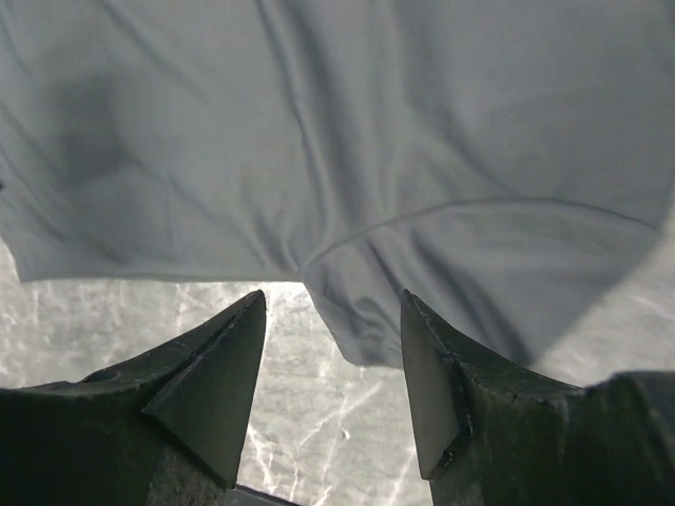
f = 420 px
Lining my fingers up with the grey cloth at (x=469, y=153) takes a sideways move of 6.9 cm right.
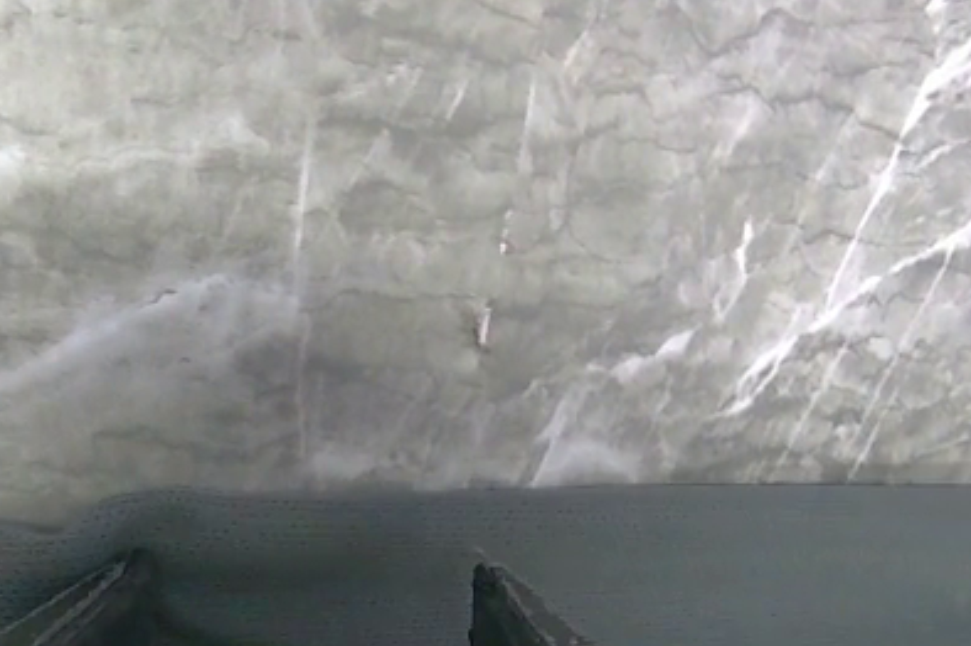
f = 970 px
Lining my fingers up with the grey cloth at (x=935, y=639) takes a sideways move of 14.2 cm right.
